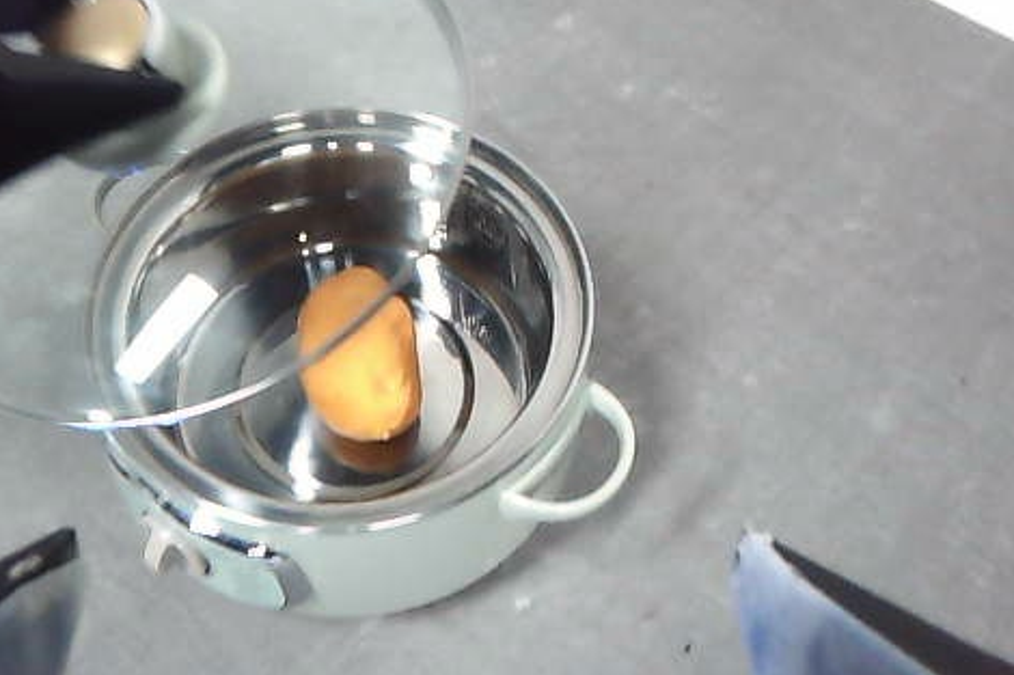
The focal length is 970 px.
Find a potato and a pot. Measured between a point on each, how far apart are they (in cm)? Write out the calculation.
Potato: at (357, 352), depth: about 47.1 cm
Pot: at (559, 238), depth: about 46.9 cm
Difference in the image plane: about 11.3 cm
Depth difference = 47.1 - 46.9 = 0.2 cm
Total distance = sqrt(difference in the image plane^2 + depth difference^2) = sqrt(11.3^2 + 0.2^2) = 11.3 cm
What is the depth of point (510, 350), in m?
0.522
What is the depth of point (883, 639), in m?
0.099
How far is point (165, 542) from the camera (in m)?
0.433
